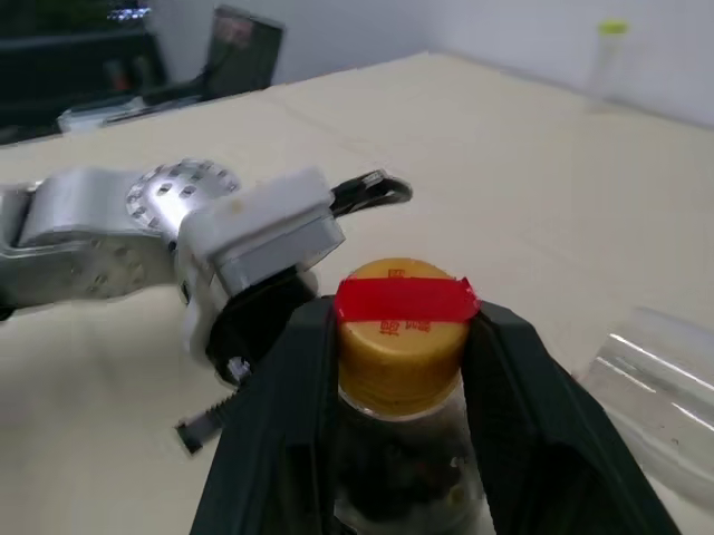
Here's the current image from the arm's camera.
the surface at 186,172 distance to camera: 220 mm
distance from the surface at 470,294 to the surface at 485,327: 13 mm
distance the surface at 186,172 to the surface at 46,225: 66 mm
viewer distance to the surface at 377,390: 86 mm
the surface at 385,336–the surface at 377,390 distance: 12 mm
distance camera to the surface at 46,225: 193 mm
the surface at 385,336 camera depth: 83 mm
the surface at 470,294 depth from viewpoint: 92 mm
